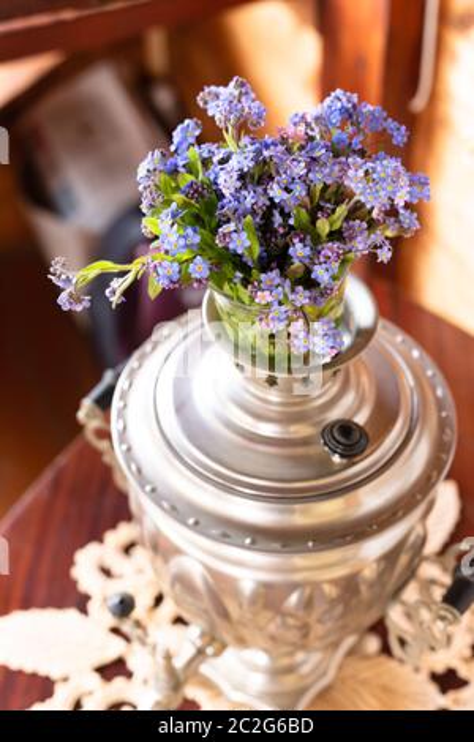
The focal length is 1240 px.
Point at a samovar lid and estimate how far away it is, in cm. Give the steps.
Position in the image: (283, 438)
Edge pixels: (112, 431), (454, 438)
Span in the image = √((454 − 112)² + (438 − 431)²) = 342 px
Actual span ≈ 22.4 cm
Distance from the camera = focal length × actual span / span in the image = 1240 × 22.4 / 342 = 81.2 cm
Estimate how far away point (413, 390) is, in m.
0.86
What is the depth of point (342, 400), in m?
0.83
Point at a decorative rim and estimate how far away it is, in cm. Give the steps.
Position in the image: (305, 539)
Edge pixels: (125, 469), (454, 450)
Span in the image = √((454 − 125)² + (469 − 450)²) = 330 px
Actual span ≈ 21.8 cm
Distance from the camera = focal length × actual span / span in the image = 1240 × 21.8 / 330 = 81.9 cm
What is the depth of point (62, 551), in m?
1.01
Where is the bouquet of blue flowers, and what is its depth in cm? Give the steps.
Position in the image: (269, 213)
Edge pixels: (51, 277), (424, 176)
Span in the image = √((424 − 51)² + (277 − 176)²) = 386 px
Actual span ≈ 22.6 cm
Distance from the camera = focal length × actual span / span in the image = 1240 × 22.6 / 386 = 72.6 cm
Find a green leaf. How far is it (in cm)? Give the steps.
Position in the image: (98, 270)
Edge pixels: (76, 278), (133, 264)
Span in the image = √((133 − 76)² + (278 − 264)²) = 59 px
Actual span ≈ 3.4 cm
Distance from the camera = focal length × actual span / span in the image = 1240 × 3.4 / 59 = 71.5 cm
